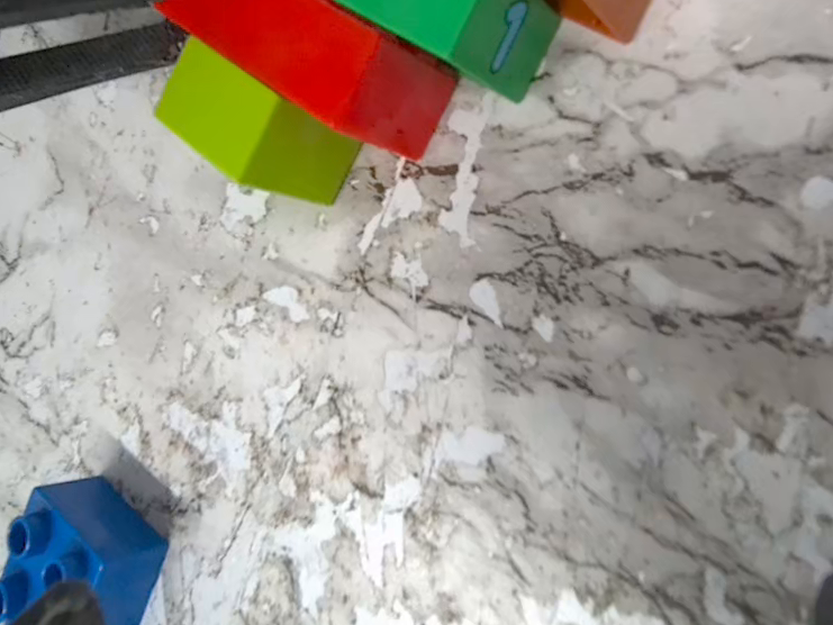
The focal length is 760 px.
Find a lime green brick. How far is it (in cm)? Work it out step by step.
Location: (275, 151)
Edges: (169, 80), (340, 189)
Size in pixels = √((340 − 169)² + (189 − 80)²) = 203 px
Actual size ≈ 4.3 cm
Depth = focal length × actual size ÷ size in pixels = 760 × 4.3 ÷ 203 = 16.1 cm
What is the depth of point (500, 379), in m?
0.15
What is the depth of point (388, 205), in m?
0.17
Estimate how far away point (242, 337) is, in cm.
18.7
